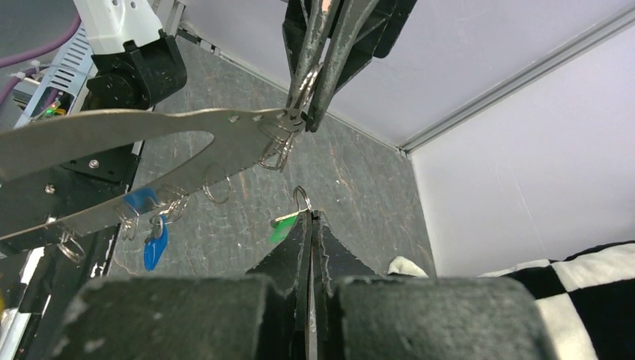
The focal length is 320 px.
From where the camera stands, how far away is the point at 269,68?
748 mm

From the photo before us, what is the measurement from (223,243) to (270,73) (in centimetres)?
45.1

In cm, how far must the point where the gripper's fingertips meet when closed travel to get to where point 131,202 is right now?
9.3

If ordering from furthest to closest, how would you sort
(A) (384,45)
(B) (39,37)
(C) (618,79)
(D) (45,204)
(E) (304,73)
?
1. (C) (618,79)
2. (B) (39,37)
3. (D) (45,204)
4. (A) (384,45)
5. (E) (304,73)

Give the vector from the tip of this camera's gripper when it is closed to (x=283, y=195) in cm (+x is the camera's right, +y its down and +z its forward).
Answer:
(-5.7, 0.9, 43.6)

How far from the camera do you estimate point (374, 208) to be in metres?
0.75

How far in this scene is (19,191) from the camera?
1.116ft

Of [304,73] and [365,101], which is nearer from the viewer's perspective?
[304,73]

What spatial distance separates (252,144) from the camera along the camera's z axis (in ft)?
0.45

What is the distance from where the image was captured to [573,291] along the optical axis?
46.5 cm

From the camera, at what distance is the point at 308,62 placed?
0.12 meters

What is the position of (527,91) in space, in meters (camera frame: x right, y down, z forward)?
(0.525, -0.221, 0.796)

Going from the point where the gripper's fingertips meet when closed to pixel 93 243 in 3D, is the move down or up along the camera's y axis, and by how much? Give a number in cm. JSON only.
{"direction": "down", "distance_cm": 5.4}

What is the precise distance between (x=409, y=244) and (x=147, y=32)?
677 mm

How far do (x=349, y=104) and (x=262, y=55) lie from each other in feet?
0.88

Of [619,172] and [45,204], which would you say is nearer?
[45,204]

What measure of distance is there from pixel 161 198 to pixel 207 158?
0.04 metres

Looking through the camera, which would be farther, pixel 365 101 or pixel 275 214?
pixel 365 101

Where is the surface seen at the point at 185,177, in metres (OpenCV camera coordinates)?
(-0.060, -0.002, 0.148)

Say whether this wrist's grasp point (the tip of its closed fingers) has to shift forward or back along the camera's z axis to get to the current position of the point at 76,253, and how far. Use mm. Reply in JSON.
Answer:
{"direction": "forward", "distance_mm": 199}

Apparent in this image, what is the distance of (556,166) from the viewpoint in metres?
0.70

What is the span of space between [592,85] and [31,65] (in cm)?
99.9

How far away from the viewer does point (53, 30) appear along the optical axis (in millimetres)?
442

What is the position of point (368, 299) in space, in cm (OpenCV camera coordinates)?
(0.5, 1.2, 3.2)

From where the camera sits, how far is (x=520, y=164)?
759 millimetres

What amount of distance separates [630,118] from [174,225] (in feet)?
2.79

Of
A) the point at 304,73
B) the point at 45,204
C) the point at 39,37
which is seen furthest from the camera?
the point at 39,37
